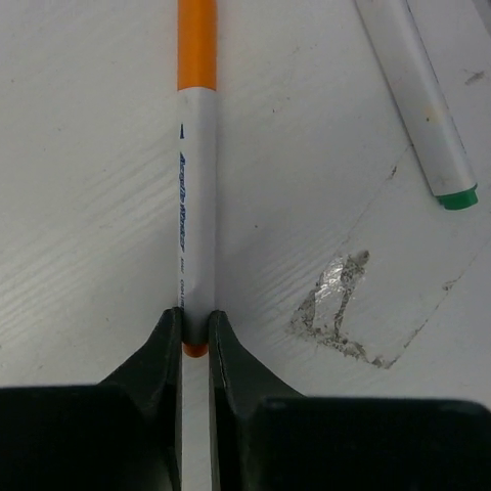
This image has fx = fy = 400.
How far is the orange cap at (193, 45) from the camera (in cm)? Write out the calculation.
Physical span ~ 1.2 cm
Opposite edges: (178, 45), (216, 45)
Span in the image = 216 - 178 = 38 px
Distance = focal length * physical span / span in the image = 400 * 1.2 / 38 = 12.6 cm
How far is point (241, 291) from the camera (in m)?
0.15
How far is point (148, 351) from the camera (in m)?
0.10
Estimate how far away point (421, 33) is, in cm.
13.0
